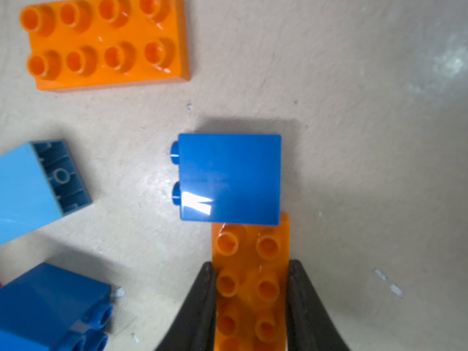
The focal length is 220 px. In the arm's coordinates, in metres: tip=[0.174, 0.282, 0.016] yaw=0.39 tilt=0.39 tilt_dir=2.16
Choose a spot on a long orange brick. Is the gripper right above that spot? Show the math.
Long orange brick: pixel (249, 285)
Going straight down, the gripper lands at: (252, 278)
Offset right in the image ~ 0.000 m
Offset up in the image ~ 0.002 m
Image right, in the arm's axes = (cos(yaw), sin(yaw)) = (cos(0.39), sin(0.39)) = (0.925, 0.380)
Image up, in the arm's axes = (-sin(yaw), cos(yaw)) = (-0.380, 0.925)
Move = offset right * image right + offset up * image up = 0.000 * (0.925, 0.380) + 0.002 * (-0.380, 0.925) = (-0.001, 0.002) m
New position = tip + move = (0.174, 0.282) + (-0.001, 0.002) = (0.173, 0.284) m
Length of the move = sqrt((-0.001)**2 + 0.002**2) = 0.002 m
Lined up (within 0.02 m)? 0.002 < 0.02, so yes
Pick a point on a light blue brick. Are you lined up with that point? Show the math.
Light blue brick: pixel (14, 191)
Going straight down, the gripper lands at: (252, 278)
Offset right in the image ~ -0.099 m
Offset up in the image ~ 0.034 m
Image right, in the arm's axes = (cos(yaw), sin(yaw)) = (cos(0.39), sin(0.39)) = (0.925, 0.380)
Image up, in the arm's axes = (-sin(yaw), cos(yaw)) = (-0.380, 0.925)
Move = offset right * image right + offset up * image up = -0.099 * (0.925, 0.380) + 0.034 * (-0.380, 0.925) = (-0.104, -0.006) m
New position = tip + move = (0.174, 0.282) + (-0.104, -0.006) = (0.070, 0.276) m
Length of the move = sqrt((-0.104)**2 + (-0.006)**2) = 0.104 m
Lined up (within 0.02 m)? 0.104 >= 0.02, so no
